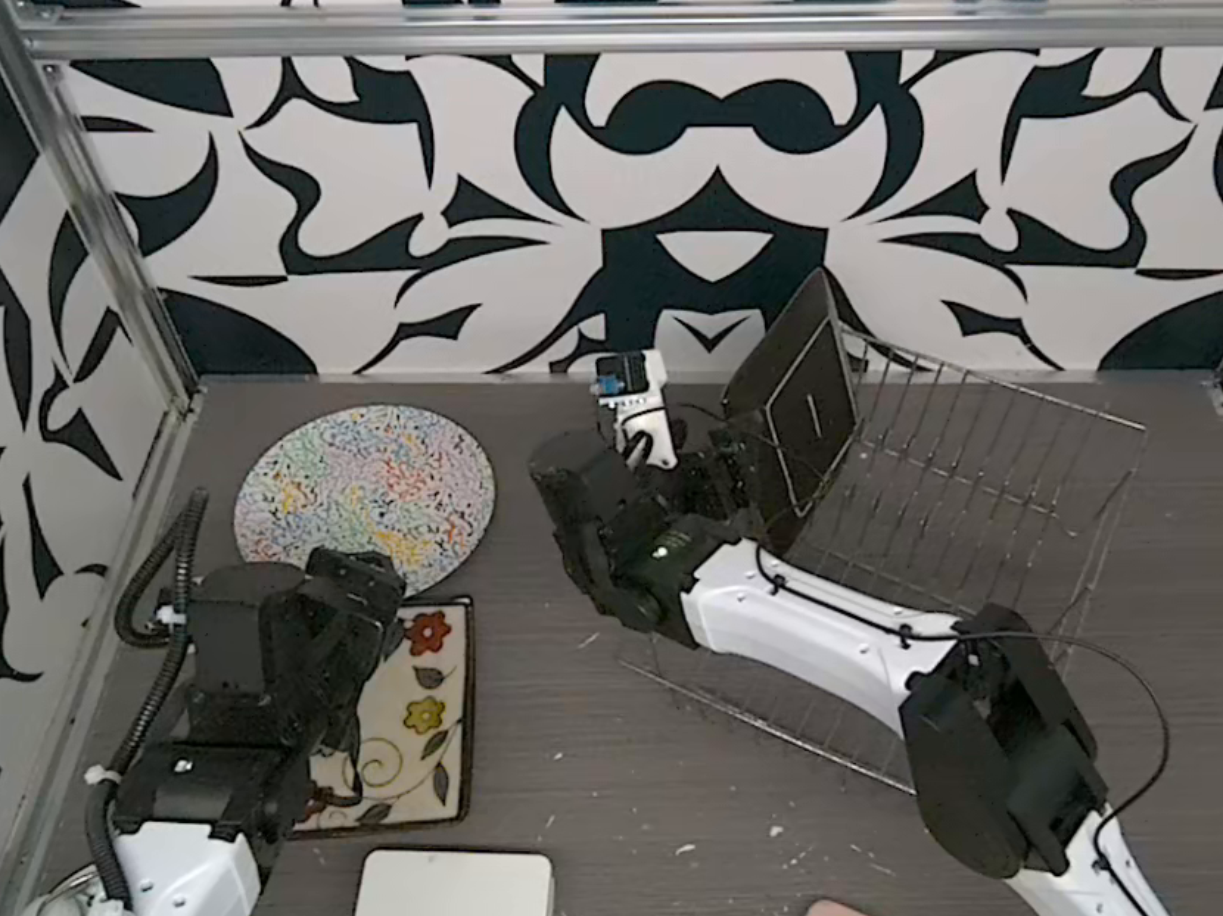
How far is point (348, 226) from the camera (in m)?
1.14
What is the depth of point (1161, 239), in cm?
116.2
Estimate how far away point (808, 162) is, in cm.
109.1
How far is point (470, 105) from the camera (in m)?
1.03
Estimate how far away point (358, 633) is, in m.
0.73
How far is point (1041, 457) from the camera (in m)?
1.10
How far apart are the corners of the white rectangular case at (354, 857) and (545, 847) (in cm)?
14.5
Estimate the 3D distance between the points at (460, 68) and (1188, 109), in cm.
67.7
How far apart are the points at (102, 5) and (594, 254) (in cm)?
49.1
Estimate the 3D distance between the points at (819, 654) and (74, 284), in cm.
84.9
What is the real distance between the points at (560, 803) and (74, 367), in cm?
63.9
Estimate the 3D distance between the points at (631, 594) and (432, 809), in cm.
28.3
